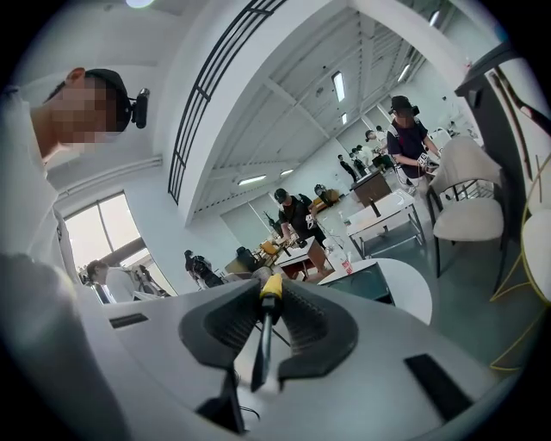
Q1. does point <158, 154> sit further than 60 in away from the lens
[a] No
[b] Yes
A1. b

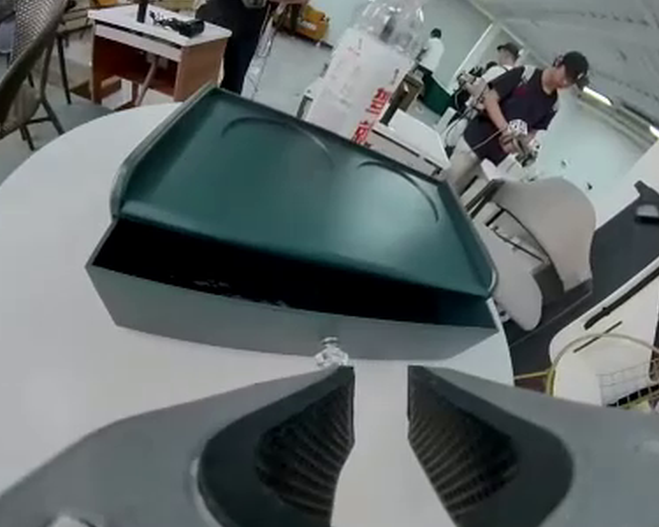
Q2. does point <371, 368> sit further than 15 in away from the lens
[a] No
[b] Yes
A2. a

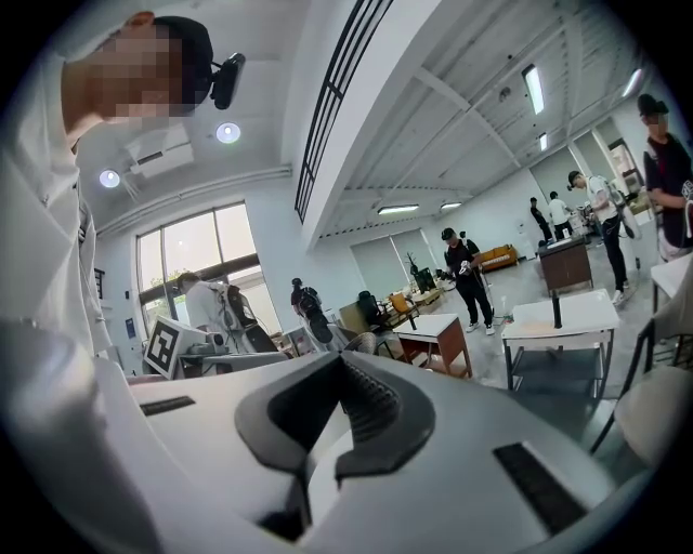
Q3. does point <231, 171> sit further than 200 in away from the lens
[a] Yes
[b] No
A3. b

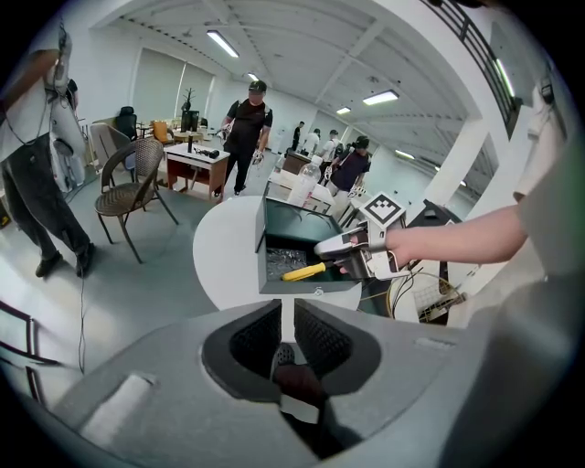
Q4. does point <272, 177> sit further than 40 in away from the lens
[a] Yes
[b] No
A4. a

